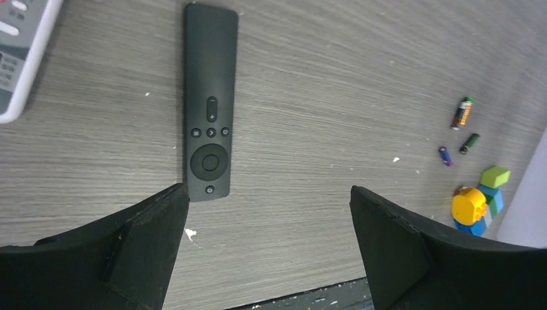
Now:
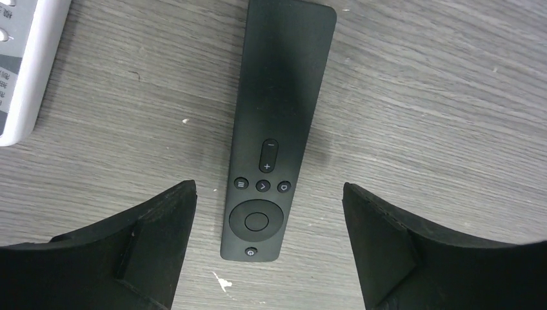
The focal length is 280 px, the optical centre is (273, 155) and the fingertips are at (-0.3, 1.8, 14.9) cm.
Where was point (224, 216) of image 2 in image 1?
[186, 164]
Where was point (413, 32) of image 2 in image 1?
[281, 26]
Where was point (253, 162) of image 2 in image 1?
[202, 115]
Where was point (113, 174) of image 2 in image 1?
[91, 145]
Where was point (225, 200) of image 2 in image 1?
[183, 153]
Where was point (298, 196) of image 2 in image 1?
[234, 143]
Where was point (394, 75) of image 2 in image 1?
[276, 52]
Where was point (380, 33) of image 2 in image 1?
[263, 27]
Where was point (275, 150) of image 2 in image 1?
[215, 104]
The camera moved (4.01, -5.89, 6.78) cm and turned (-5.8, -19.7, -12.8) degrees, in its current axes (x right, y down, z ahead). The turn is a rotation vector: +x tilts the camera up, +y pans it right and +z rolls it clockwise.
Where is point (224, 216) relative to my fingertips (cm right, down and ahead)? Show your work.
Same point in image 1: (186, 164)
Lens distortion: small
Corrected for the turn = (186, 164) rotated by (5.8, 19.7, 12.8) degrees = (287, 128)
Shift in y = 128 − 216 = -88 px
Pixels from centre = 128 − 155 = -27 px
Depth = (focal length × move down − pixels from centre × move ahead) ÷ shift = (280 × (-5.89) − (-27) × 6.78) ÷ (-88) = (-1649.2 − (-183.06)) ÷ (-88) = -1466.14 ÷ (-88) = 16.7 cm
Right of the camera = (x − centre x) × depth ÷ focal length = (224 − 273) × 16.7 ÷ 280 = -2.9 cm
Down from the camera = (y − centre y) × depth ÷ focal length = (216 − 155) × 16.7 ÷ 280 = 3.6 cm
From the fingertips = (right, down, depth) − fingertips = (-2.9, 3.6, 16.7) − (-0.3, 1.8, 14.9) = (-2.6, 1.8, 1.8) cm
Between the fingers? no
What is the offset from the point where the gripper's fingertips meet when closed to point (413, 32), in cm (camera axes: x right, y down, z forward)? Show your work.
Same point in image 1: (281, 26)
Lens distortion: small
Corrected for the turn = (281, 26) rotated by (5.8, 19.7, 12.8) degrees = (423, -7)
Shift in y = -7 − 32 = -39 px
Pixels from centre = -7 − 155 = -162 px
Depth = (focal length × move down − pixels from centre × move ahead) ÷ shift = (280 × (-5.89) − (-162) × 6.78) ÷ (-39) = (-1649.2 − (-1098.36)) ÷ (-39) = -550.84 ÷ (-39) = 14.1 cm
Right of the camera ≈ 7.2 cm
Down from the camera ≈ -6.3 cm
From the fingertips = (right, down, depth) − fingertips = (7.2, -6.3, 14.1) − (-0.3, 1.8, 14.9) = (7.5, -8.1, -0.8) cm
Between the fingers? no
